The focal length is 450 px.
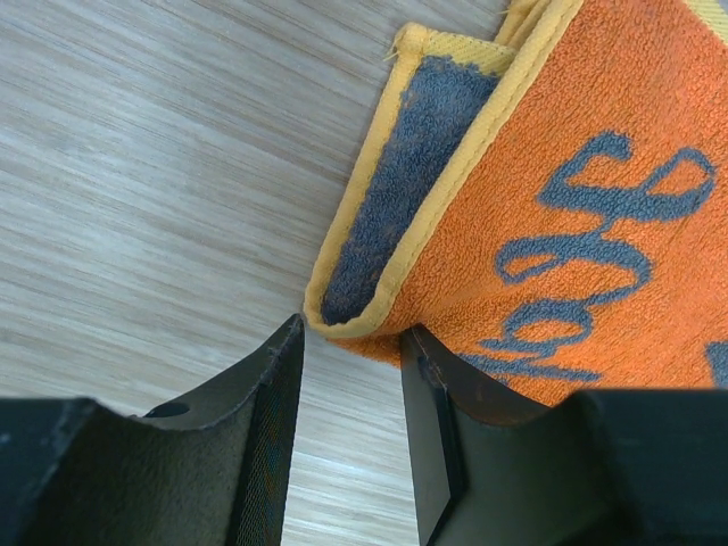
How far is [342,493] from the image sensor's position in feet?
0.606

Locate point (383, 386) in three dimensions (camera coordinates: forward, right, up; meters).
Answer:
(0.166, 0.007, -0.041)

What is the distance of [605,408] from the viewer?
35 mm

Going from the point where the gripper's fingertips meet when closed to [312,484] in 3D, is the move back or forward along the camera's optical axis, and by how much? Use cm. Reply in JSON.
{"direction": "forward", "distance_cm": 3.2}

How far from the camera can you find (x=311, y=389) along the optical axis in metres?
0.163

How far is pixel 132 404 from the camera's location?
158 mm

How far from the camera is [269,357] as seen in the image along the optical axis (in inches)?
4.17

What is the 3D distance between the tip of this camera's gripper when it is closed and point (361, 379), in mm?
25

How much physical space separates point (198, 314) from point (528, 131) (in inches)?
4.67

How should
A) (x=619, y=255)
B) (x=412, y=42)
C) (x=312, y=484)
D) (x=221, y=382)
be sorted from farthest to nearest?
(x=312, y=484), (x=619, y=255), (x=412, y=42), (x=221, y=382)

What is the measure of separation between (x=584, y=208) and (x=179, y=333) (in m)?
0.138

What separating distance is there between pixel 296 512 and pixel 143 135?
155 mm

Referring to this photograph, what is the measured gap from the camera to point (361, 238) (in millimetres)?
142

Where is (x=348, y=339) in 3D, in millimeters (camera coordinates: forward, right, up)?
(154, -6, -22)

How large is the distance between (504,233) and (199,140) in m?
0.097

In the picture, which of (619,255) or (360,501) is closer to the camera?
(619,255)

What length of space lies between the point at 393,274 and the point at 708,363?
13.0cm

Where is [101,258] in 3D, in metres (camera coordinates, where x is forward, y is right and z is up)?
(0.137, -0.082, 0.005)

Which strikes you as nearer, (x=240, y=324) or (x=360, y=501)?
(x=240, y=324)

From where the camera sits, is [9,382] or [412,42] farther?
[9,382]

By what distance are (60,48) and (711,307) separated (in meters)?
0.221

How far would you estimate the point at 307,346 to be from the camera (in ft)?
0.513

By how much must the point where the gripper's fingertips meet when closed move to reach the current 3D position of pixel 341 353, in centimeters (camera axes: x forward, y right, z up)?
(1.0, -0.5, -0.9)

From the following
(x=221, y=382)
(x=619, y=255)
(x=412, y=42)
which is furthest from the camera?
(x=619, y=255)

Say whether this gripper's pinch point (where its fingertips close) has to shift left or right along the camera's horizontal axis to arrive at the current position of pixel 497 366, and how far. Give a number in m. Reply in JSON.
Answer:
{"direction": "right", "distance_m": 0.051}

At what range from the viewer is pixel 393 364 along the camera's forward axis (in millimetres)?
161

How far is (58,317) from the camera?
0.469 ft
